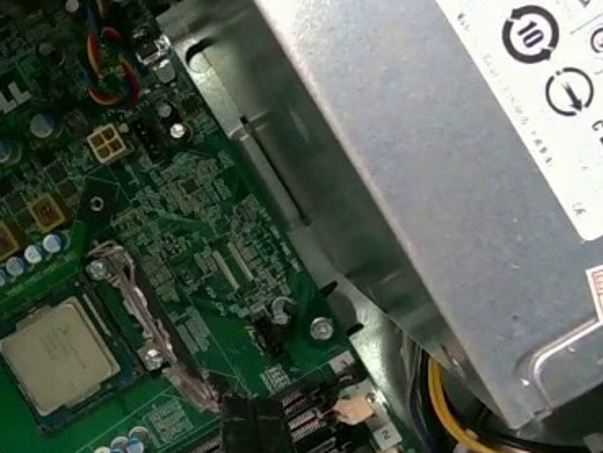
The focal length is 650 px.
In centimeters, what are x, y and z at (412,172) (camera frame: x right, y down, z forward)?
(1.3, -0.6, 8.0)

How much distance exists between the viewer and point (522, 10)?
80 mm

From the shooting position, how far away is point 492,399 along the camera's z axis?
0.08 m

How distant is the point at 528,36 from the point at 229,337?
0.537 ft

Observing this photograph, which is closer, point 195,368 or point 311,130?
point 311,130

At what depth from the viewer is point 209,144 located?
0.22 meters

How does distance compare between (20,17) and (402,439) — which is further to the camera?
(402,439)

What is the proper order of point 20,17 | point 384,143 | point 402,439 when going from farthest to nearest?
point 402,439 > point 20,17 > point 384,143

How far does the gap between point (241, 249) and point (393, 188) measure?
146 millimetres

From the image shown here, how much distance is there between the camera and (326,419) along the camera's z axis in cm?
21.9

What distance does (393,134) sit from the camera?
79 millimetres

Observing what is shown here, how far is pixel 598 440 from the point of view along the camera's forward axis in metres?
0.19

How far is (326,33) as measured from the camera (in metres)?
0.08

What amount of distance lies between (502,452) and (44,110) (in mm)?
176

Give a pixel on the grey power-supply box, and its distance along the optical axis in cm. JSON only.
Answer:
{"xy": [487, 59], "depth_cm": 8.0}

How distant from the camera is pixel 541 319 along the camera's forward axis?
0.271 feet

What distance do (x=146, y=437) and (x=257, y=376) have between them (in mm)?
44

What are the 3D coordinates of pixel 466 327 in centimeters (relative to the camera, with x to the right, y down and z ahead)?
(2.0, 1.2, 8.2)
